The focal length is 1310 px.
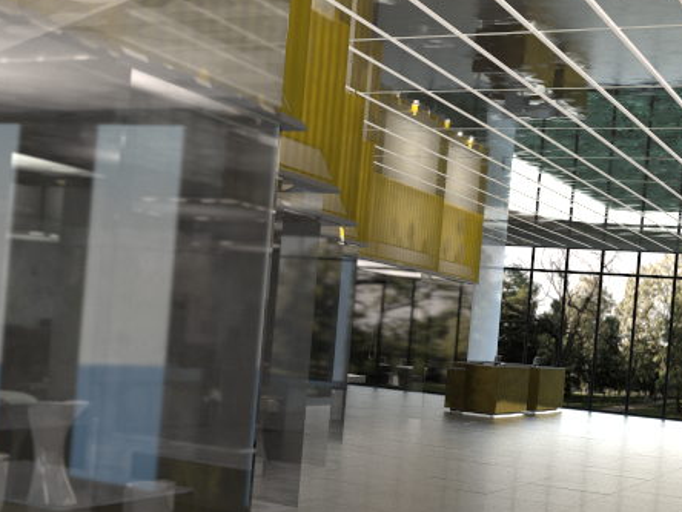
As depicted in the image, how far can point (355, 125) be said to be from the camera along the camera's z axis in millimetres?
21371

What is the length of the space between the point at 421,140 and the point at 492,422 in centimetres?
1413

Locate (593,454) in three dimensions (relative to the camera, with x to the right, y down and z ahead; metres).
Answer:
(5.18, 4.27, 30.04)

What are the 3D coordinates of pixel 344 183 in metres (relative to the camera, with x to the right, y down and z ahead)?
(0.01, -1.12, 21.08)

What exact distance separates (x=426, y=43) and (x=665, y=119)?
6.26 metres

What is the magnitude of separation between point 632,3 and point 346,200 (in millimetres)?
6960

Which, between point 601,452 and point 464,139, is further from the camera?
point 601,452

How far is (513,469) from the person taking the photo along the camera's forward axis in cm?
2441

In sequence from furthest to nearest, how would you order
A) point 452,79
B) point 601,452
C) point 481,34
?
point 601,452 → point 452,79 → point 481,34

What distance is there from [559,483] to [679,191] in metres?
11.1

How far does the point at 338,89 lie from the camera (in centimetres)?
1636

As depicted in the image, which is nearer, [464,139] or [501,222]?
[464,139]

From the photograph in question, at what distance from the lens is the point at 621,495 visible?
21.9 m

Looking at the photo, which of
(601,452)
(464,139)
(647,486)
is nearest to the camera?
(647,486)

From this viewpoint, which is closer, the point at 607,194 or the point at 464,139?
the point at 464,139

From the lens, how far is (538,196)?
34.6 meters

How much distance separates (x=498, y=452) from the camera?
27822mm

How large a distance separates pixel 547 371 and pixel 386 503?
29.9 m

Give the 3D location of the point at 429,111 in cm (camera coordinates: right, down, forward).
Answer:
(136, -236, 2267)

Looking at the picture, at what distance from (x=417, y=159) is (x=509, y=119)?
5895mm

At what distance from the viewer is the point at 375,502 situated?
17.6 metres

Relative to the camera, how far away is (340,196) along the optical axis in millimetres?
20933

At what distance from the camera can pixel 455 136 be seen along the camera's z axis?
2527 centimetres
